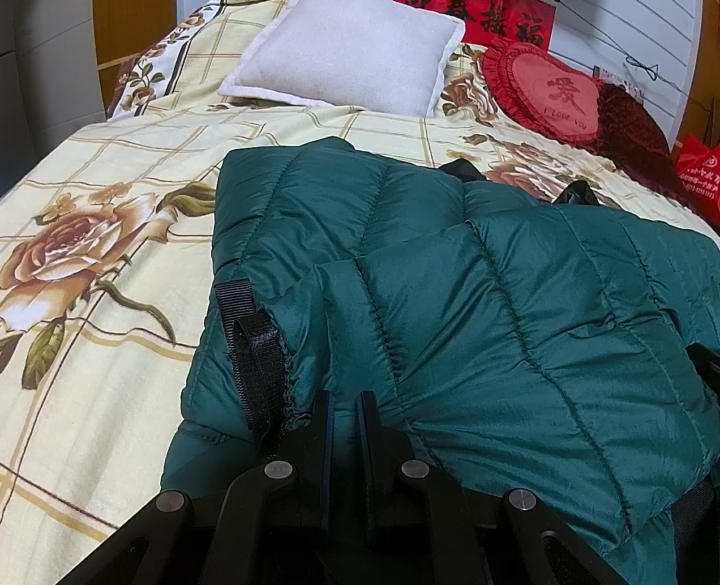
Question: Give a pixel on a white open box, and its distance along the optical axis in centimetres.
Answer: white open box not visible

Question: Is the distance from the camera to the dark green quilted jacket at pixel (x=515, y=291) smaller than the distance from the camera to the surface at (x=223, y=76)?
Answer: yes

